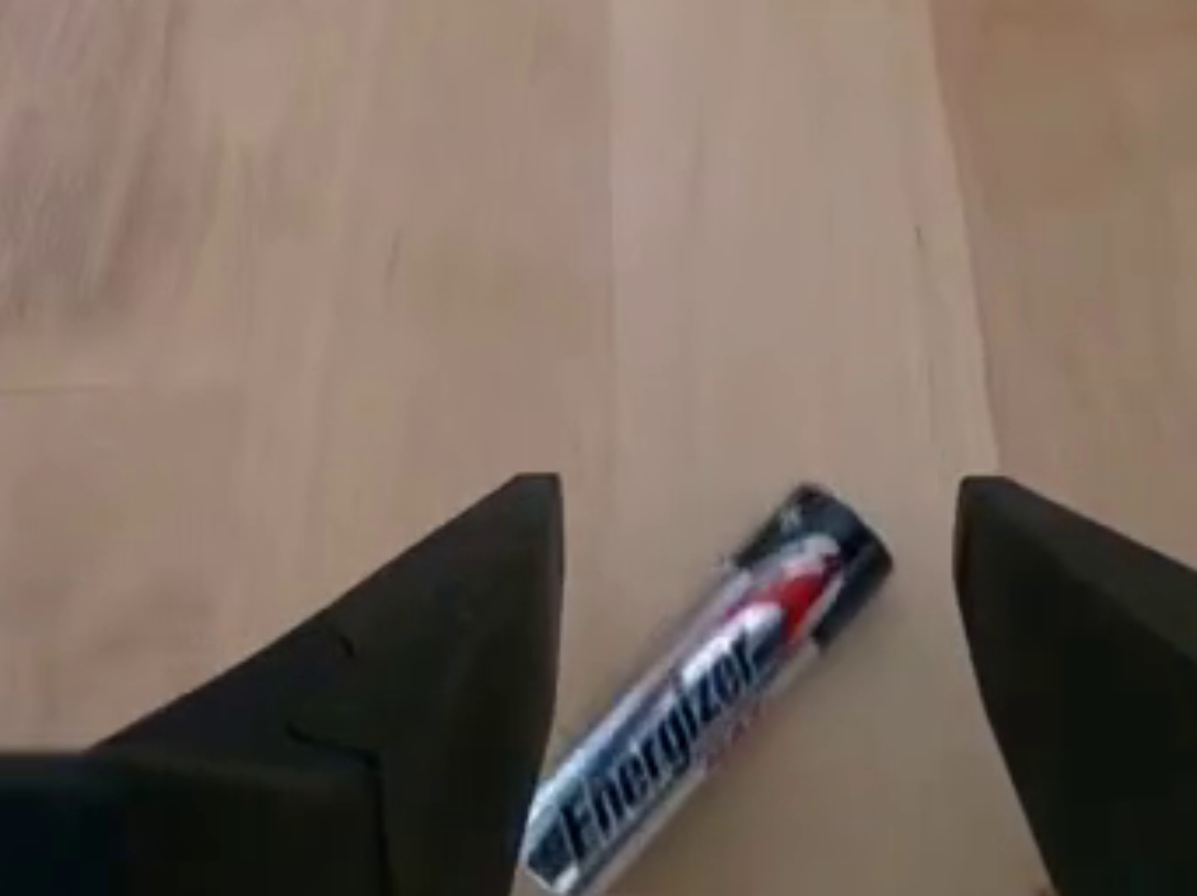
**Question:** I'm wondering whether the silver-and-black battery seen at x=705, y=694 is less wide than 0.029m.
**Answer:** yes

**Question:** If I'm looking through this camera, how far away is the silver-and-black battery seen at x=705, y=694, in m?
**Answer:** 0.119

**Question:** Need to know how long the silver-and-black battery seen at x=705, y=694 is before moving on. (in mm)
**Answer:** 50

